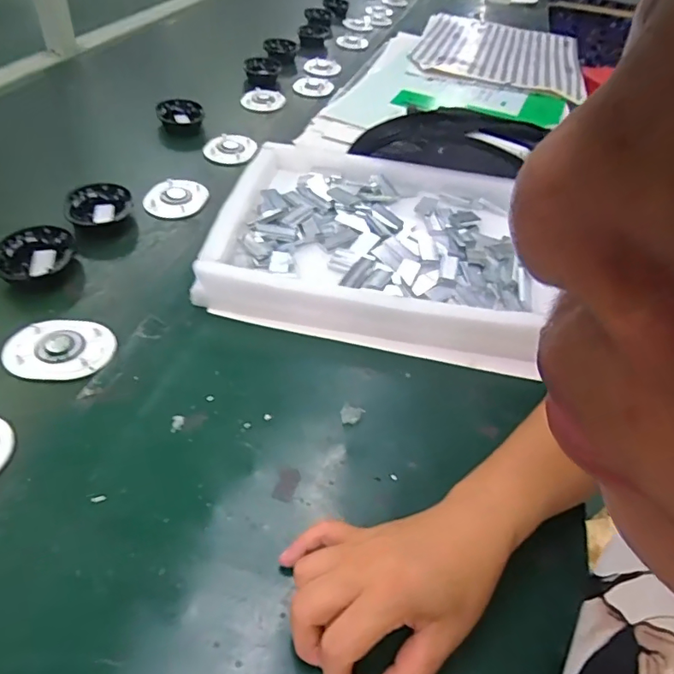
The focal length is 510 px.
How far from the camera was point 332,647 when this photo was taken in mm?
269

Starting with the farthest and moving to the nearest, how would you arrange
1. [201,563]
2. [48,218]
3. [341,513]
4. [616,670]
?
[48,218]
[341,513]
[201,563]
[616,670]

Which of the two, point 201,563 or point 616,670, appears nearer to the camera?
point 616,670

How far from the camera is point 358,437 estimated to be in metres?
0.417

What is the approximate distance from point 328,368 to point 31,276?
12.56 inches

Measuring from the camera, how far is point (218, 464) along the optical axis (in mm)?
388

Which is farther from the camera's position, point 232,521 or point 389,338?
point 389,338

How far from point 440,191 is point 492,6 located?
124.8 centimetres

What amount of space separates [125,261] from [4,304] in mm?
127

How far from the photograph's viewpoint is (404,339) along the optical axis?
1.608 ft

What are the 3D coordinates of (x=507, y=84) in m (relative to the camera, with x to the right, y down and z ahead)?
(0.331, -0.490, 0.989)

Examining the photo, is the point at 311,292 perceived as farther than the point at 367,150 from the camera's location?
No

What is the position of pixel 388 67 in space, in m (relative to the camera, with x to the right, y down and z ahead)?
(0.106, -0.553, 1.045)

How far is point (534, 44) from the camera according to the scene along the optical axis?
1.286m

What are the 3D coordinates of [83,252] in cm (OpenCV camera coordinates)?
(-27.7, -9.2, 55.6)

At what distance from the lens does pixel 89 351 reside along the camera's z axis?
0.455 metres

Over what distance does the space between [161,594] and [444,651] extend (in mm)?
173

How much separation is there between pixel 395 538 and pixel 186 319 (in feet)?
0.974

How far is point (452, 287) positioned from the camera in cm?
52.7

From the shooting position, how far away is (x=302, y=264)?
0.534 metres

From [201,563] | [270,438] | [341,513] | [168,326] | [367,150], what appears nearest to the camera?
[201,563]

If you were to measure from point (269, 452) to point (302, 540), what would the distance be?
0.283 ft

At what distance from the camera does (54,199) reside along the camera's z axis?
79.9cm
